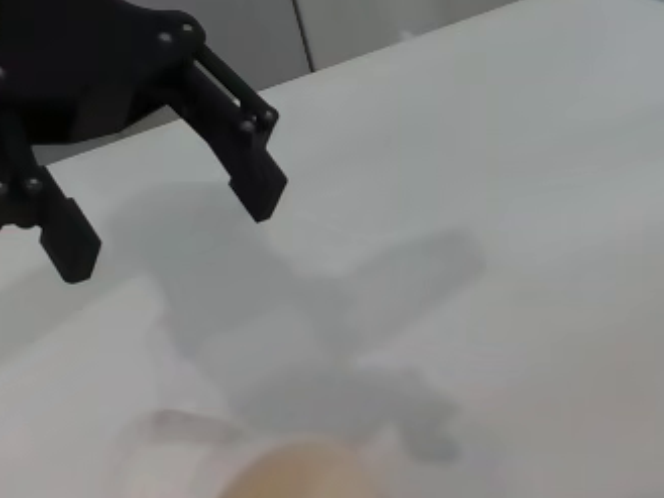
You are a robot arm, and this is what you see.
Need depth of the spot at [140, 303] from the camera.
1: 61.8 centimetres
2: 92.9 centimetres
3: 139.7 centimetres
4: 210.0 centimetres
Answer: 1: 61.8 centimetres
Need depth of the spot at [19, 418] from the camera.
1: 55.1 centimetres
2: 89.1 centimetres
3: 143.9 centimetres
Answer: 1: 55.1 centimetres
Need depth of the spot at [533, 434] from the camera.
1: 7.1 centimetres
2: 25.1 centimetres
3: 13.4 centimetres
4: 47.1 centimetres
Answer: 4: 47.1 centimetres
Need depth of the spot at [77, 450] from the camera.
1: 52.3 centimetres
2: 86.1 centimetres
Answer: 1: 52.3 centimetres
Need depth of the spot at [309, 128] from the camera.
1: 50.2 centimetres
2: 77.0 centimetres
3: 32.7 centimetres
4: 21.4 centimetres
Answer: 2: 77.0 centimetres
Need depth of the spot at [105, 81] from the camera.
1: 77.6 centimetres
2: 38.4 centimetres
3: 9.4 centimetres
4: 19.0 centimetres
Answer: 2: 38.4 centimetres
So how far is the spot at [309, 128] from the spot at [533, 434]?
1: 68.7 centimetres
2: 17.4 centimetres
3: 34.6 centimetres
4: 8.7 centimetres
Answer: 3: 34.6 centimetres
